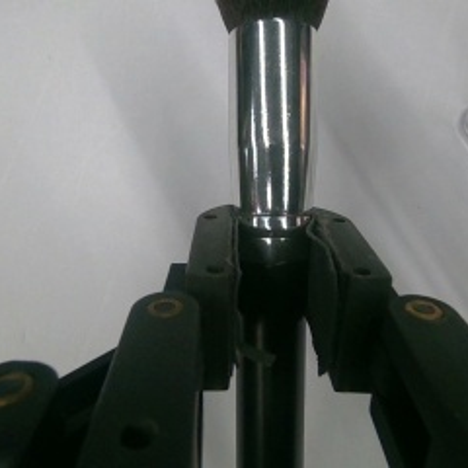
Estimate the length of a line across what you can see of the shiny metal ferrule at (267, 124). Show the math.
Actual size: about 1.9 cm
Edges: (231, 124), (311, 124)
Size in pixels = 311 - 231 = 80 px
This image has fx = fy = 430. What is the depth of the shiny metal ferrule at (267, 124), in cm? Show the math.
Distance = focal length * actual size / size in pixels = 430 * 1.9 / 80 = 10.2 cm
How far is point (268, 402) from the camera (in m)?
0.095
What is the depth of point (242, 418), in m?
0.097
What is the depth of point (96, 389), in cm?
6.8
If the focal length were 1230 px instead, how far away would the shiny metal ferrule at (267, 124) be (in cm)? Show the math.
Distance = focal length * actual size / size in pixels = 1230 * 1.9 / 80 = 29.2 cm
